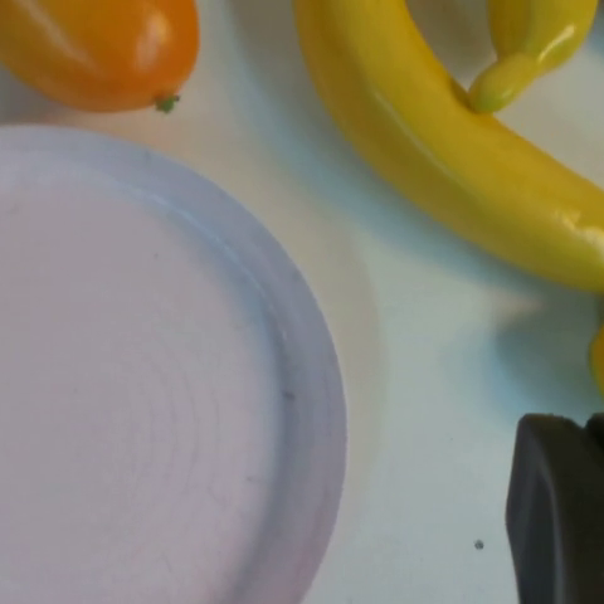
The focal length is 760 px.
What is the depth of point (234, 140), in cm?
27.4
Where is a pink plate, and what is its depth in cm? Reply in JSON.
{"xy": [117, 405], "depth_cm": 25.4}
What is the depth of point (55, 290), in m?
0.252
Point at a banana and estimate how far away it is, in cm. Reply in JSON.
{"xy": [463, 169], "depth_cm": 25.4}
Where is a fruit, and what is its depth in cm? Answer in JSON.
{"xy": [97, 55], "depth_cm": 22.0}
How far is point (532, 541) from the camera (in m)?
0.080
